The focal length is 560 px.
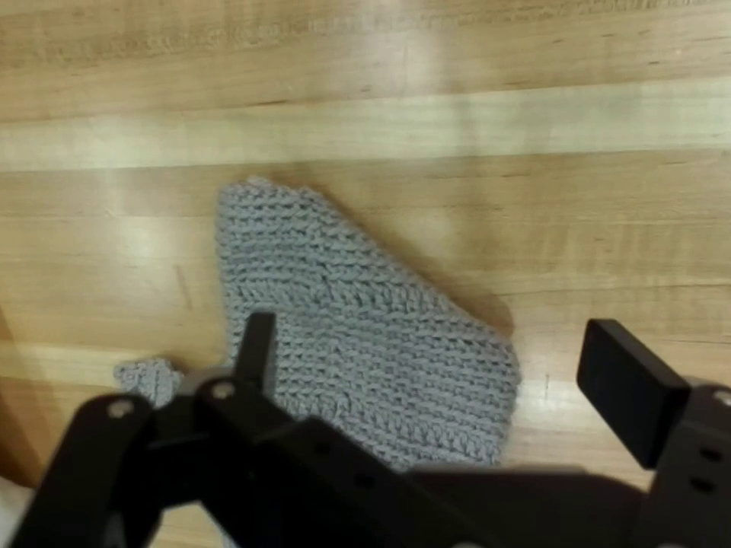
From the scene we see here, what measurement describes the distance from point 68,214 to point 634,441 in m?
0.29

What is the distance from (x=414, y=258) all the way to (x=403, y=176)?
4.0cm

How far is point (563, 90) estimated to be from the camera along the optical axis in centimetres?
23.7

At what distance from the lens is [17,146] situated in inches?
11.66

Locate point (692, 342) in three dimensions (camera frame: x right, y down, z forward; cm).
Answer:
(14.5, 3.0, 25.9)

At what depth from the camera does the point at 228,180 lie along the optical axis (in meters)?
0.28

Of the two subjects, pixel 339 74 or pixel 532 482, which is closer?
pixel 532 482

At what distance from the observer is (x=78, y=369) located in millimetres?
336

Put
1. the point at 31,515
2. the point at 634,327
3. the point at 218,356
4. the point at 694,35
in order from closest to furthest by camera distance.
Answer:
1. the point at 31,515
2. the point at 694,35
3. the point at 634,327
4. the point at 218,356

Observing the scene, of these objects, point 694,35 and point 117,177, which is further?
point 117,177

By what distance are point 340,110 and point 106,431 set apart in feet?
0.64

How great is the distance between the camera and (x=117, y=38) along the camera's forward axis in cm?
26.6

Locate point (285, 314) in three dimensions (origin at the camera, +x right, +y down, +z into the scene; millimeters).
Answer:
(-39, 20, 272)

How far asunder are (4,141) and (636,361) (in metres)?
0.32

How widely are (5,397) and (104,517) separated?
347 mm

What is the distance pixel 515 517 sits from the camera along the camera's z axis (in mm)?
85

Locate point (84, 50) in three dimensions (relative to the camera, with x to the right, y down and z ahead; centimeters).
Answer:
(-14.0, -11.2, 27.1)

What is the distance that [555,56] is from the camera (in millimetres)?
234

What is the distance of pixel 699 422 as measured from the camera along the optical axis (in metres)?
0.10

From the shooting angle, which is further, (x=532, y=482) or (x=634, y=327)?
(x=634, y=327)

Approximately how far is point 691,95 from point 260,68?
0.18m

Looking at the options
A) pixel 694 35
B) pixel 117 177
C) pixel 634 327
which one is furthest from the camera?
pixel 117 177

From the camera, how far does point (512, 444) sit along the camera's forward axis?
29.5 cm
